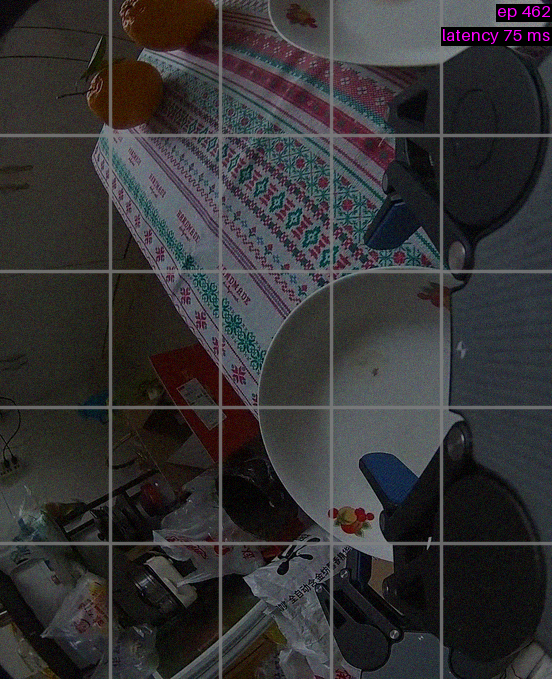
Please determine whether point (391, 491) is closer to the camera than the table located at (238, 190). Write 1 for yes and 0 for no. 1
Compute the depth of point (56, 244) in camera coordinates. 83.7 cm.
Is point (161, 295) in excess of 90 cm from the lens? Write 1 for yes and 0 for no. 1
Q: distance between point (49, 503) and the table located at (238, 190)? 123.1 cm.
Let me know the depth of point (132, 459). 137.9 cm.
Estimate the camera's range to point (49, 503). 79.6 cm.
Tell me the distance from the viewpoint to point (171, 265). 26.8 cm.
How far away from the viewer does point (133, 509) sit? 108.1 cm.
